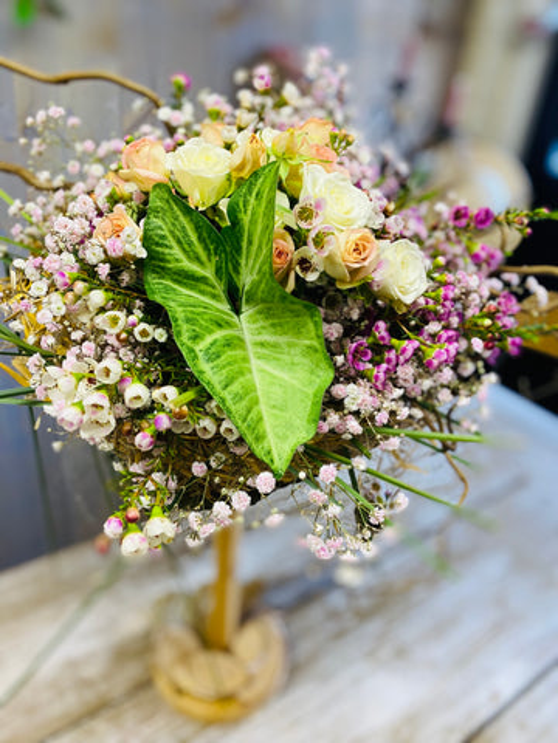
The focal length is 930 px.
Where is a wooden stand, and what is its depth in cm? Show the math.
Position in the image: (217, 646)
Opposite edges: (214, 722), (222, 530)
Apparent span = sqrt((222 - 214)^2 + (722 - 530)^2) = 192 px
Physical span ≈ 14.8 cm
Distance from the camera = focal length * physical span / apparent span = 930 * 14.8 / 192 = 71.7 cm
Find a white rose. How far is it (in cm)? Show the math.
Position in the image: (337, 198)
Opposite edges: (304, 171), (366, 223)
Apparent span = sqrt((366 - 304)^2 + (223 - 171)^2) = 81 px
Physical span ≈ 3.9 cm
Distance from the camera = focal length * physical span / apparent span = 930 * 3.9 / 81 = 44.8 cm
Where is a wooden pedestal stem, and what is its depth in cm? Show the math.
Position in the image: (225, 590)
Opposite edges: (220, 649), (234, 522)
Apparent span = sqrt((234 - 220)^2 + (649 - 522)^2) = 128 px
Physical span ≈ 9.7 cm
Distance from the camera = focal length * physical span / apparent span = 930 * 9.7 / 128 = 70.5 cm
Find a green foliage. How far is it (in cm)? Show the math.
Position in the image: (241, 316)
Opposite edges: (166, 186), (293, 452)
Apparent span = sqrt((293 - 166)^2 + (452 - 186)^2) = 295 px
Physical span ≈ 13.9 cm
Distance from the camera = focal length * physical span / apparent span = 930 * 13.9 / 295 = 43.8 cm
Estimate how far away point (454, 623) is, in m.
0.758
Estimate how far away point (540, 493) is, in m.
0.879
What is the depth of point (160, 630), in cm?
73.7
